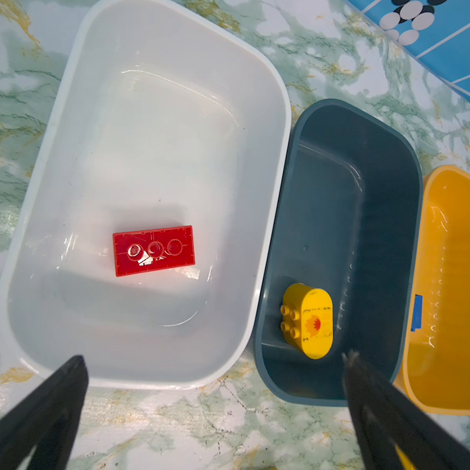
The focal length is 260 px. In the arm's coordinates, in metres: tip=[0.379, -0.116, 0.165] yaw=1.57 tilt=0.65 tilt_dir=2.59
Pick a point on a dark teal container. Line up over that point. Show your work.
Dark teal container: pixel (350, 196)
Where the gripper would land: (148, 292)
Offset right in the picture ≈ 0.236 m
Offset up in the picture ≈ 0.092 m
Picture right, in the arm's axes = (cos(yaw), sin(yaw)) = (cos(1.57), sin(1.57)) = (0.001, 1.000)
Picture up, in the arm's axes = (-sin(yaw), cos(yaw)) = (-1.000, 0.001)
Move = offset right × picture right + offset up × picture up = 0.236 × (0.001, 1.000) + 0.092 × (-1.000, 0.001) = (-0.092, 0.236) m
Target = tip + move = (0.379, -0.116) + (-0.092, 0.236) = (0.287, 0.120) m
Length of the move = √((-0.092)² + 0.236²) = 0.253 m
Lined up before the move (within 0.02 m)? 0.253 ≥ 0.02, so no
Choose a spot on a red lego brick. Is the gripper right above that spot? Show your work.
Red lego brick: pixel (147, 250)
Where the gripper would land: (148, 292)
Offset right in the picture ≈ -0.005 m
Offset up in the picture ≈ 0.036 m
Picture right, in the arm's axes = (cos(yaw), sin(yaw)) = (cos(1.57), sin(1.57)) = (0.001, 1.000)
Picture up, in the arm's axes = (-sin(yaw), cos(yaw)) = (-1.000, 0.001)
Move = offset right × picture right + offset up × picture up = -0.005 × (0.001, 1.000) + 0.036 × (-1.000, 0.001) = (-0.036, -0.005) m
Target = tip + move = (0.379, -0.116) + (-0.036, -0.005) = (0.343, -0.121) m
Length of the move = √((-0.036)² + (-0.005)²) = 0.036 m
Lined up (within 0.02 m)? 0.036 ≥ 0.02, so no
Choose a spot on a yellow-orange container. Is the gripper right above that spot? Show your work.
Yellow-orange container: pixel (447, 379)
Where the gripper would land: (148, 292)
Offset right in the picture ≈ 0.360 m
Offset up in the picture ≈ -0.119 m
Picture right, in the arm's axes = (cos(yaw), sin(yaw)) = (cos(1.57), sin(1.57)) = (0.001, 1.000)
Picture up, in the arm's axes = (-sin(yaw), cos(yaw)) = (-1.000, 0.001)
Move = offset right × picture right + offset up × picture up = 0.360 × (0.001, 1.000) + (-0.119) × (-1.000, 0.001) = (0.119, 0.360) m
Target = tip + move = (0.379, -0.116) + (0.119, 0.360) = (0.498, 0.244) m
Length of the move = √(0.119² + 0.360²) = 0.379 m
Lined up (within 0.02 m)? 0.379 ≥ 0.02, so no
